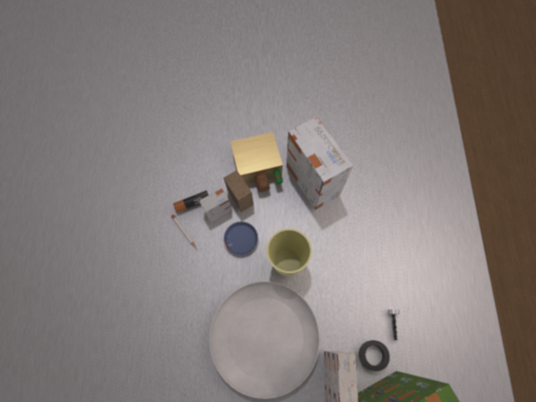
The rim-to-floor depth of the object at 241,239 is 10 mm.
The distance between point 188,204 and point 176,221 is 40 mm.
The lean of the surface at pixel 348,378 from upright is 90°.
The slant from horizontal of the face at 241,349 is 0°.
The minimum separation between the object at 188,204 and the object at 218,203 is 12 mm.
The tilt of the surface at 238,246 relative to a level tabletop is 1°.
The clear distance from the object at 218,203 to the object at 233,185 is 12 mm.
